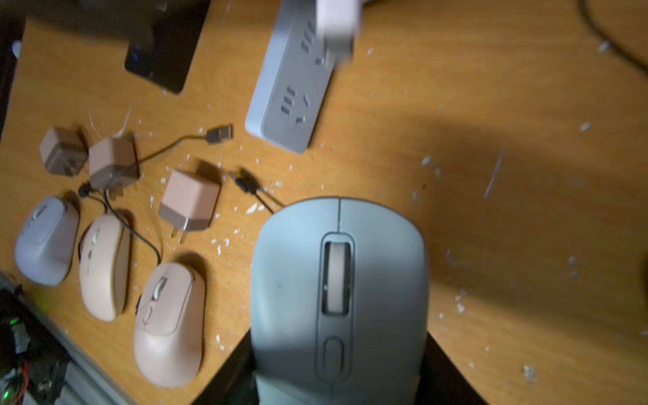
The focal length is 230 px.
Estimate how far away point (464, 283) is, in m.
0.148
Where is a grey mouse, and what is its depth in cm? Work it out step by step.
Position in the image: (316, 296)
Opposite edges: (251, 301), (427, 301)
Size in the image = 427 − 251 = 176 px
True size ≈ 5.2 cm
Distance = focal length × true size ÷ size in the image = 230 × 5.2 ÷ 176 = 6.8 cm
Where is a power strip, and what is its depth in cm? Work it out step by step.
Position in the image: (295, 72)
Opposite edges: (263, 63), (328, 83)
Size in the image = √((328 − 263)² + (83 − 63)²) = 68 px
True size ≈ 5.0 cm
Distance = focal length × true size ÷ size in the image = 230 × 5.0 ÷ 68 = 16.9 cm
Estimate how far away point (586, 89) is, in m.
0.132
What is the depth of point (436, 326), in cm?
15.1
